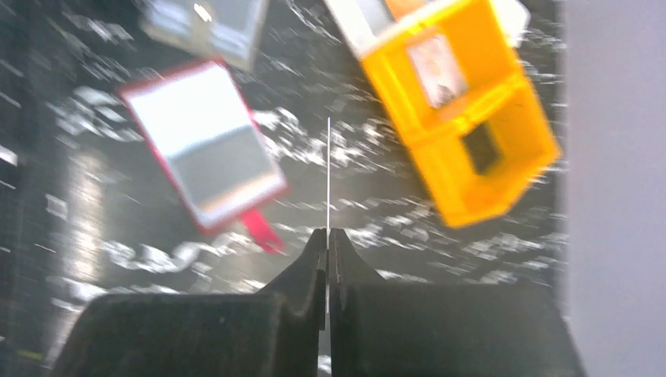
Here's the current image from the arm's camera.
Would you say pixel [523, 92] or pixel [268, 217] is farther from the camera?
Pixel [523, 92].
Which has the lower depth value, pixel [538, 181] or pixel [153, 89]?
Pixel [153, 89].
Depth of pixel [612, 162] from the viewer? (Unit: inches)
Roughly 20.6 in.
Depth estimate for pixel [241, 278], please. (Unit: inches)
Roughly 14.3 in.
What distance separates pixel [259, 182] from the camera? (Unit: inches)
Roughly 13.9 in.
